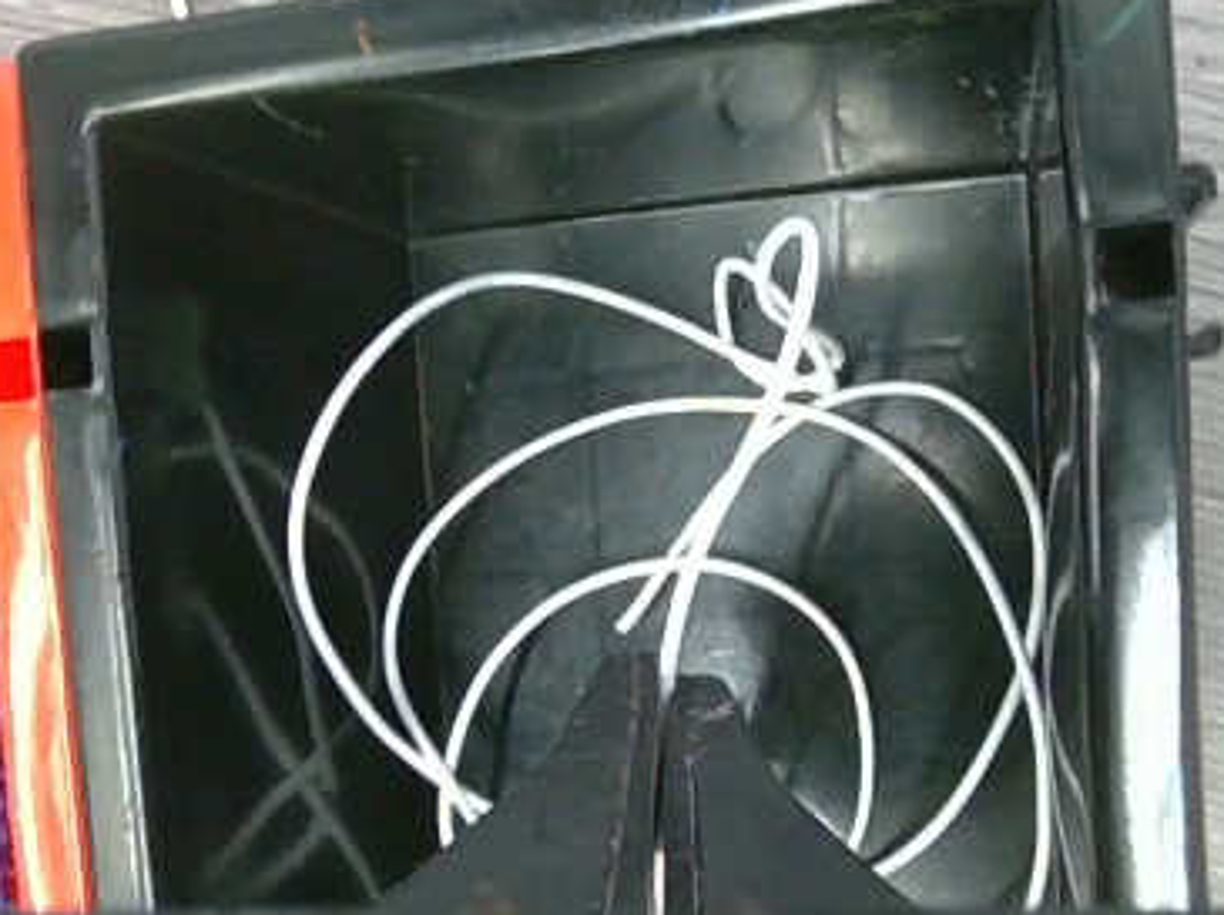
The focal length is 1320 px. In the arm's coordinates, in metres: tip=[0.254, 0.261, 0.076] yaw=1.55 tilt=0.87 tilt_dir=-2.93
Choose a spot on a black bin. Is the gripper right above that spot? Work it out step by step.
Black bin: pixel (937, 78)
Where the gripper would land: (762, 654)
Error right in the image ≈ 0.030 m
Error up in the image ≈ 0.070 m
Image right, in the arm's axes = (cos(yaw), sin(yaw)) = (cos(1.55), sin(1.55)) = (0.021, 1.000)
Image up, in the arm's axes = (-sin(yaw), cos(yaw)) = (-1.000, 0.021)
Move = error right × image right + error up × image up = 0.030 × (0.021, 1.000) + 0.070 × (-1.000, 0.021) = (-0.069, 0.031) m
New position = tip + move = (0.254, 0.261) + (-0.069, 0.031) = (0.185, 0.292) m
Distance to move = √((-0.069)² + 0.031²) = 0.076 m
Lined up (within 0.02 m)? 0.076 ≥ 0.02, so no
